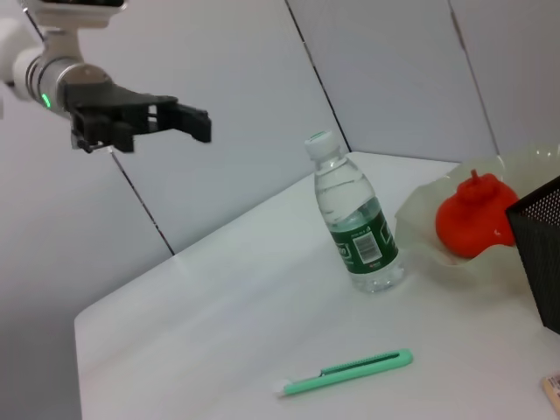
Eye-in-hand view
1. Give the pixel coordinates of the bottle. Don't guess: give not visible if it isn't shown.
[355, 227]
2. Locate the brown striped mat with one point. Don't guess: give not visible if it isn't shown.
not visible
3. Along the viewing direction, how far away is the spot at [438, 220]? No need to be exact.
559 mm
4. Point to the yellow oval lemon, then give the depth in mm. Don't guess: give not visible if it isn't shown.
not visible
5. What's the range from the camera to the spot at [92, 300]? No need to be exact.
939 mm
